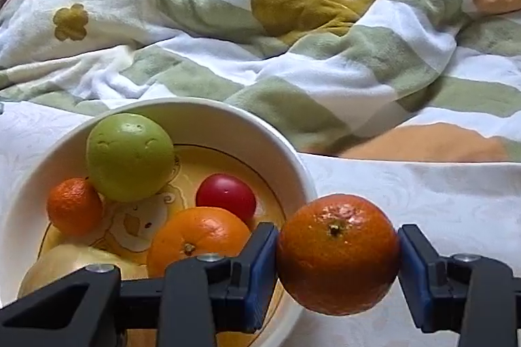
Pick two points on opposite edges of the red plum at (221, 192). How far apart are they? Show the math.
Real span ≈ 3.4 cm
Edges: (200, 184), (256, 207)
Span in pixels = √((256 - 200)² + (207 - 184)²) = 61 px
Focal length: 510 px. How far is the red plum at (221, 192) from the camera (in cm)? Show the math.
Depth = focal length · real span / span in pixels = 510 · 3.4 / 61 = 28.4 cm
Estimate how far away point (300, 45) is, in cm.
60.7
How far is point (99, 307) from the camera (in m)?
0.074
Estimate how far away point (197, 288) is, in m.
0.086
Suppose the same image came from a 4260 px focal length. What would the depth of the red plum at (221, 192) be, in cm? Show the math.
Depth = focal length · real span / span in pixels = 4260 · 3.4 / 61 = 237.4 cm
